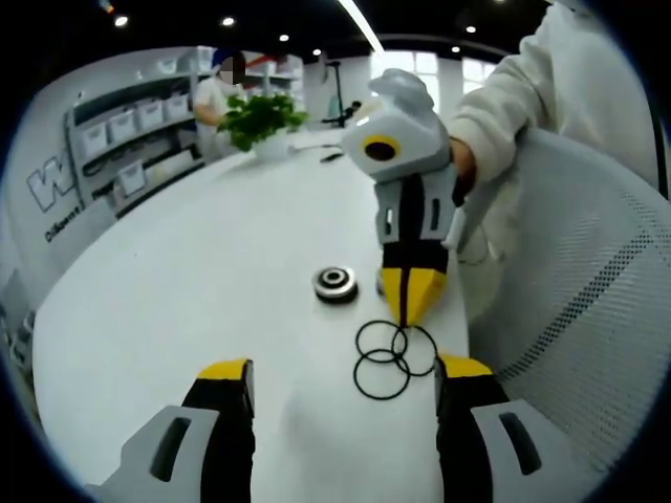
> Can you tell how far point (275, 89) is from the camera (centimetres)? No need to be exact.
284 centimetres
> How far away from the viewer does point (391, 228) sit (centimetres)? No need to be exact.
19 centimetres
> What is the distance between point (275, 89) and point (450, 397), measured point to point (centimetres)? No need to be exact.
415 centimetres
> Point (181, 123) is how far from the camera (centimetres)? No need to be exact.
163 centimetres
> What's the distance to point (232, 376) from the camera position (centimetres)? No need to be exact.
8 centimetres
